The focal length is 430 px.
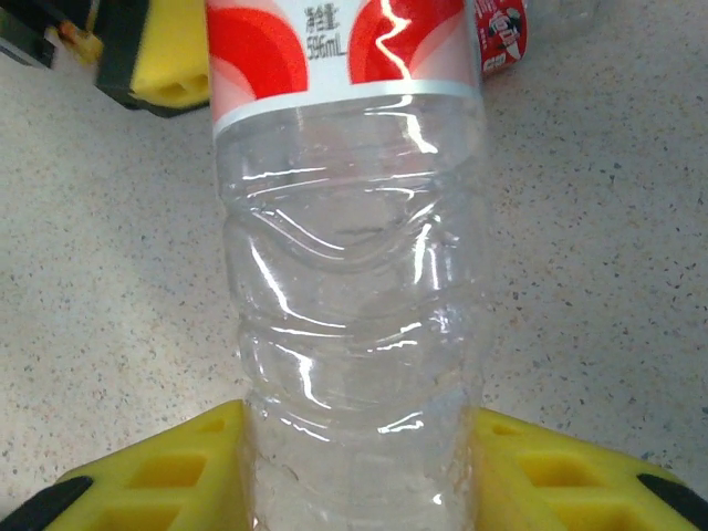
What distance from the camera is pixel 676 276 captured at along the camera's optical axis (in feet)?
0.761

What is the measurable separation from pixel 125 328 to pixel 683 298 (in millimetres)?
347

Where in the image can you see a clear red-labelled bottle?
[354, 278]

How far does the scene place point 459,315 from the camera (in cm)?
8.8

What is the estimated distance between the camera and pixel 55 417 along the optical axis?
0.956 ft

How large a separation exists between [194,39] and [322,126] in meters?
0.100

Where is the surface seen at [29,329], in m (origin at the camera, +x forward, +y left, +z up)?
(0.327, 0.249, -0.045)

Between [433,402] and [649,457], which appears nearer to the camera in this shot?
[433,402]

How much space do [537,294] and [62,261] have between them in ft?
1.165

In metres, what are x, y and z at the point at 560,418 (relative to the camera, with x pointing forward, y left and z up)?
(0.220, -0.105, -0.076)

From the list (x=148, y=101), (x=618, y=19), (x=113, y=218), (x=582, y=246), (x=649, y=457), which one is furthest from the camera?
(x=113, y=218)

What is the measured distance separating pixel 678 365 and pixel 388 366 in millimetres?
206

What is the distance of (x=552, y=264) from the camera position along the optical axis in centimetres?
25.0

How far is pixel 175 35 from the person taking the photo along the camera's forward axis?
15.2cm

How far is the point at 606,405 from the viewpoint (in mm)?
217

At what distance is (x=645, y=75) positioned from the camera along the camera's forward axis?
28.3 cm

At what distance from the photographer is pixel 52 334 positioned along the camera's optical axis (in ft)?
1.050

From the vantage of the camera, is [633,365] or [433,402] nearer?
[433,402]
